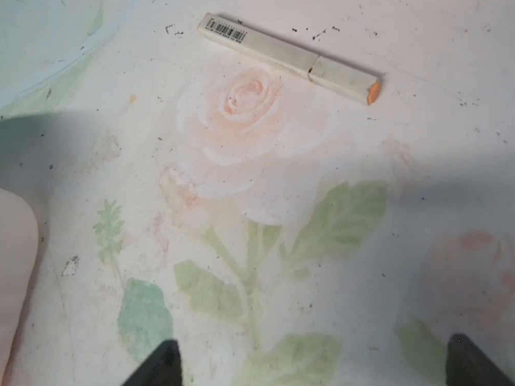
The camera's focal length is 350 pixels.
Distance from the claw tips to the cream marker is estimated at 6 in.
